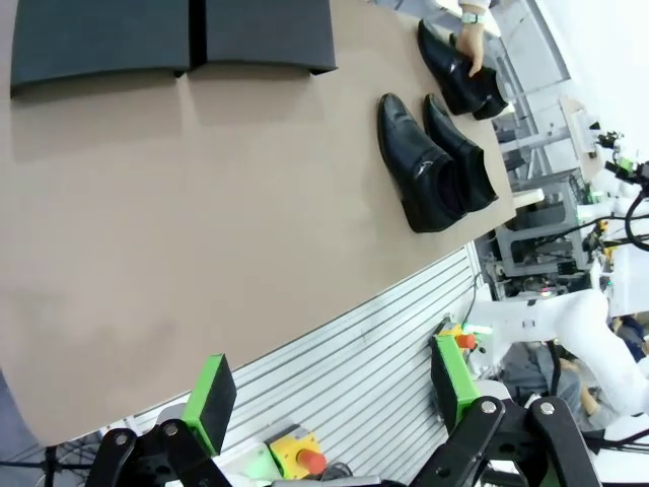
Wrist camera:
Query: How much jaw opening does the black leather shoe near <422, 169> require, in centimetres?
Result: 10.3
